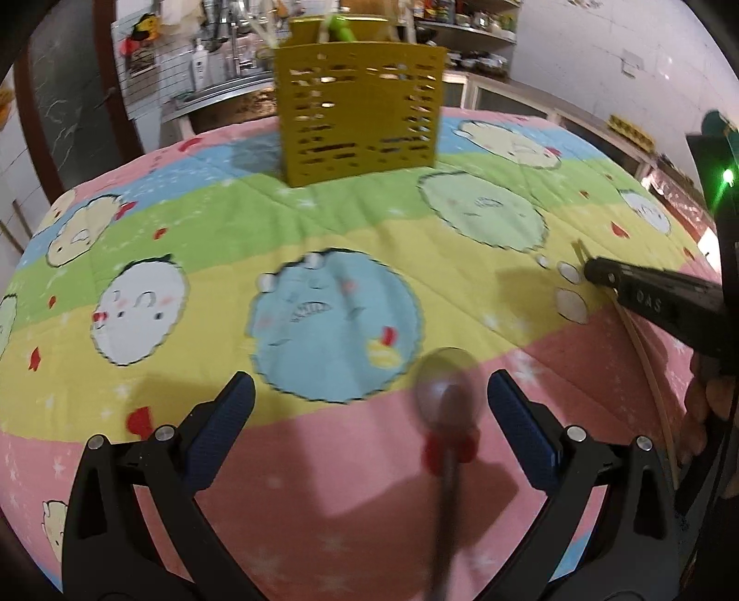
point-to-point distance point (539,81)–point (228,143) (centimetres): 205.0
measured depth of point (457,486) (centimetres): 9.8
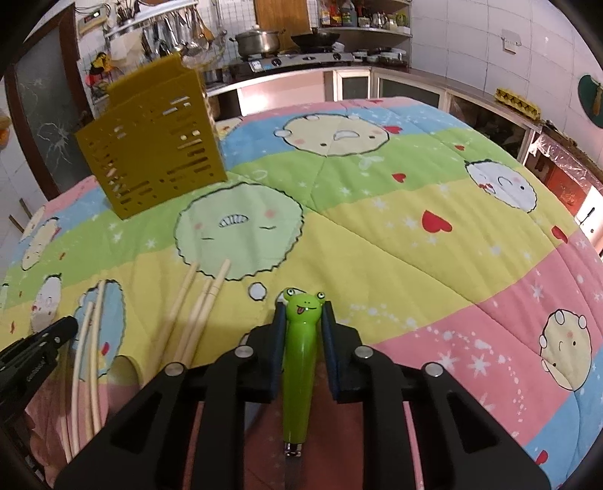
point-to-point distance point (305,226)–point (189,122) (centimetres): 15.7
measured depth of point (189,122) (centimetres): 18.7
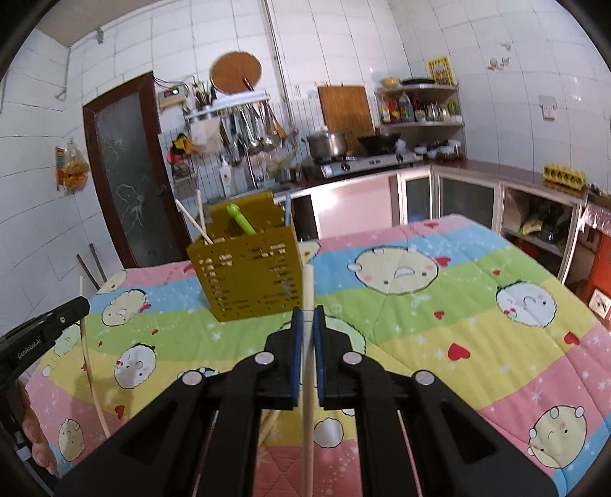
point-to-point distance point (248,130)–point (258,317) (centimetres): 142.7
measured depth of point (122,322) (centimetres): 36.2
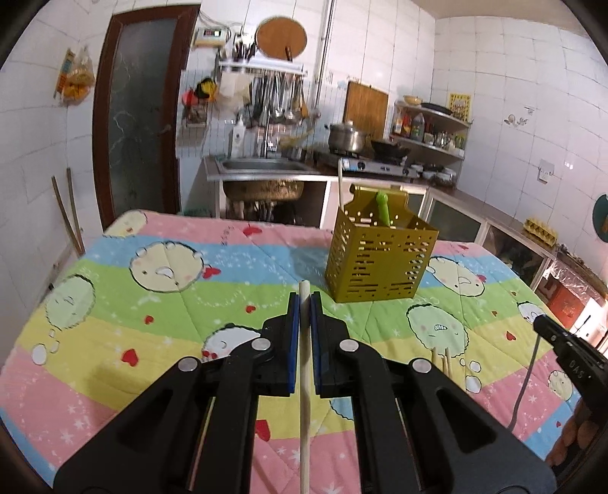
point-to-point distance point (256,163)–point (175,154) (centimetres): 57.9
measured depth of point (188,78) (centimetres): 107.0
